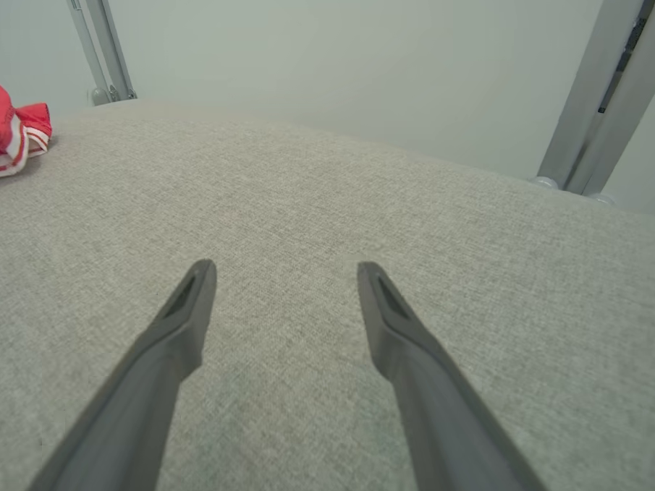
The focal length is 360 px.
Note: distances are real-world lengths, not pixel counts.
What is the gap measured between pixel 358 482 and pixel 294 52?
64.6 centimetres

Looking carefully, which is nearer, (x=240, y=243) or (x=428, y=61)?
(x=240, y=243)

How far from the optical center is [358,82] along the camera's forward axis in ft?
1.881

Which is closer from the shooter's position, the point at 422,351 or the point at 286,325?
the point at 422,351

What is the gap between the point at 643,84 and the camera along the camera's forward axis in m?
0.417

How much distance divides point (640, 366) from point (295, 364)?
11.5cm

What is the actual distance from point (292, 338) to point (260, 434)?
37mm

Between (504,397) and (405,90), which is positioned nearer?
(504,397)

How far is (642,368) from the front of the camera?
0.131 m

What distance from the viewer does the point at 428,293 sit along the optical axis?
15.7cm

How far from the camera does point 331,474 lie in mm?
100

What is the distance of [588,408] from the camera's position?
11.9cm

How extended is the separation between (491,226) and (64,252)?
23.0 centimetres

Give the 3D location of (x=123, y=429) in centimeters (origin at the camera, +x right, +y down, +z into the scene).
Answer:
(-3.5, 3.2, 5.8)

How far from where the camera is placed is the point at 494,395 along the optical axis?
0.121 meters

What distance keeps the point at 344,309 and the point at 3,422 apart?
13.0 cm

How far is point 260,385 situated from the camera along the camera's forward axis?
0.120 m

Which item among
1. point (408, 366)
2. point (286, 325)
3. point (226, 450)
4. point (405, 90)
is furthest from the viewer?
point (405, 90)

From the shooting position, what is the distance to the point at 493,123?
1.675 ft

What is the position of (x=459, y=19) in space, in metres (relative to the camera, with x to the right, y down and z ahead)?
(0.164, -0.284, 0.469)

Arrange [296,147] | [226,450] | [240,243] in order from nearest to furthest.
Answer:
[226,450] < [240,243] < [296,147]

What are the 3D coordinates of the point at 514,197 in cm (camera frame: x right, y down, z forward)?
(10.9, -2.9, 22.9)

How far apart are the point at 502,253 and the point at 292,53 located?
55.9 centimetres
